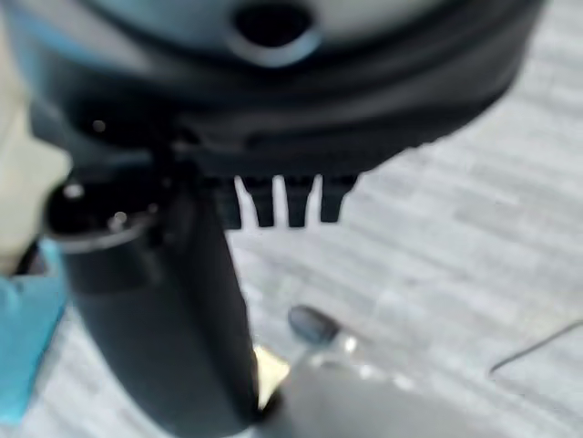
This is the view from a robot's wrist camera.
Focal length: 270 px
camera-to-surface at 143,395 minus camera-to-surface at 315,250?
-603 millimetres

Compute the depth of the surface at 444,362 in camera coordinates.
576 millimetres

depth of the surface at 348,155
61 millimetres

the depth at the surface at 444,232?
616 millimetres

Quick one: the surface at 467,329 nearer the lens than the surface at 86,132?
no

